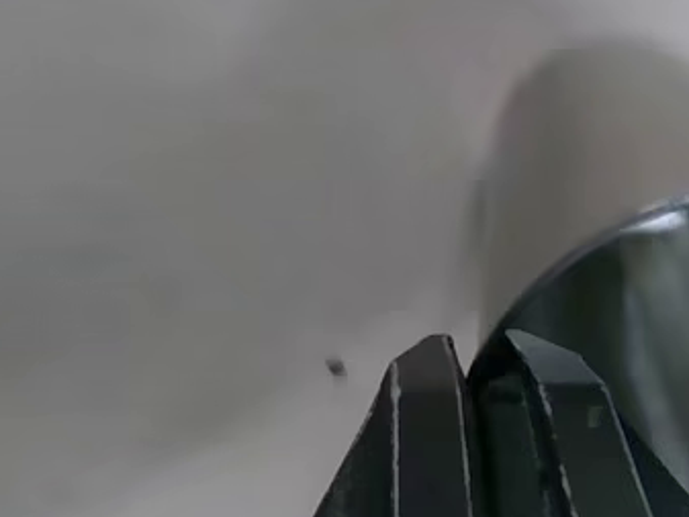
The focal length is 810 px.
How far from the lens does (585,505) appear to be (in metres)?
0.06

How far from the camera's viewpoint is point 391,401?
7.4cm

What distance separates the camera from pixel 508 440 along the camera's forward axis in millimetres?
71

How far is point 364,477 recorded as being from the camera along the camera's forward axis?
0.07 m

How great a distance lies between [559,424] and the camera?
0.223ft

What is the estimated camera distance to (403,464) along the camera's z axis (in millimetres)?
66

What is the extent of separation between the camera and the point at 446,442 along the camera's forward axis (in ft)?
0.22

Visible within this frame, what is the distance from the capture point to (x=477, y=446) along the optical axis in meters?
0.07
